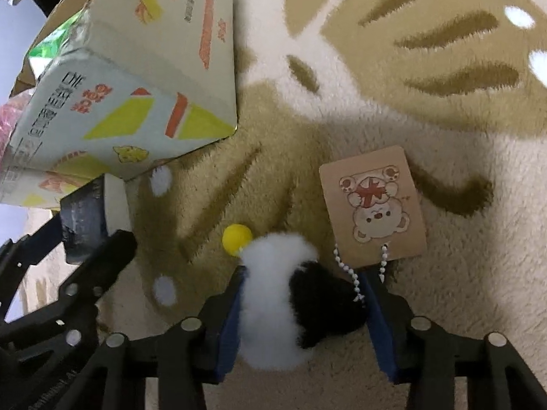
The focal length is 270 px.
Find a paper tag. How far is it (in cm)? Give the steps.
Position in the image: (370, 195)
Edge pixels: (360, 155), (383, 244)
Size in pixels = √((383 - 360)² + (244 - 155)²) = 92 px
Actual size ≈ 4.0 cm
Depth = focal length × actual size / size in pixels = 270 × 4.0 / 92 = 11.7 cm
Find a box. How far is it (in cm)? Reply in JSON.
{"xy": [136, 91], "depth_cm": 8.5}
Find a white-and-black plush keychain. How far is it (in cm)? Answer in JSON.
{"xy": [293, 301], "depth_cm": 10.5}
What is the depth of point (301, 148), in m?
0.13
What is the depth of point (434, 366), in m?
0.06
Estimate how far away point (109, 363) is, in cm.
5.0
